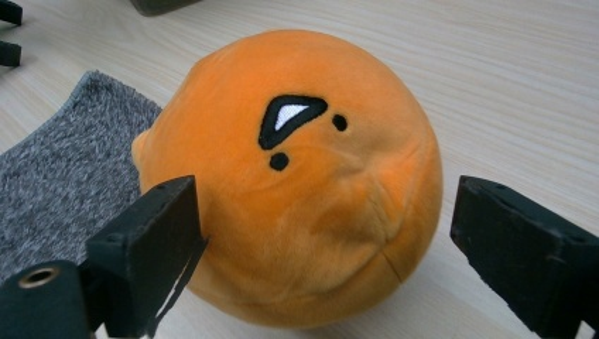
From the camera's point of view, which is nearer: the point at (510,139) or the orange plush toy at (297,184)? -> the orange plush toy at (297,184)
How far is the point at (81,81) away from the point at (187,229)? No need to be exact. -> 24 centimeters
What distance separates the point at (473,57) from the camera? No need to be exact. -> 25 centimeters
